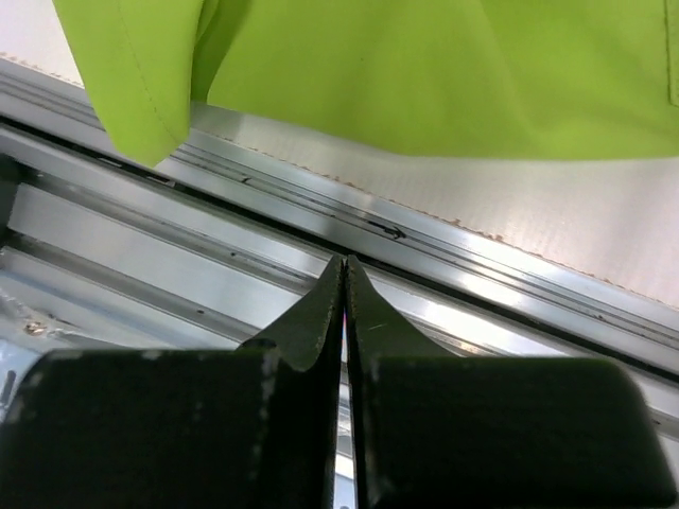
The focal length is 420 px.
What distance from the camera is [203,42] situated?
0.565ft

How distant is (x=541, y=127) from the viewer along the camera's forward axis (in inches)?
6.63

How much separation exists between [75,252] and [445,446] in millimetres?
220

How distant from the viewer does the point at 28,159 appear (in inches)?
8.03

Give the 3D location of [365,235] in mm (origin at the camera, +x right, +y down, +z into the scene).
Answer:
(14, -1, 195)

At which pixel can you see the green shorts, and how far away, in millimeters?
(424, 74), 165 millimeters

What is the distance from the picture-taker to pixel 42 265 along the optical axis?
0.675 feet

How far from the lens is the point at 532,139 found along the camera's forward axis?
6.64 inches

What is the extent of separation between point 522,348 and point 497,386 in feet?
0.559

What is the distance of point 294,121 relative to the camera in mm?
175

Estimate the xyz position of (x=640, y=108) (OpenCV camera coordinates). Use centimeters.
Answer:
(12.6, -5.2, 16.7)

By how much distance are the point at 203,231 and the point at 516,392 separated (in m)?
0.183

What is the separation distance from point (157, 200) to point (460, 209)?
0.145m

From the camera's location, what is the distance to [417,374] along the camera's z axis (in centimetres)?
3.5

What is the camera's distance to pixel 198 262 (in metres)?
0.200
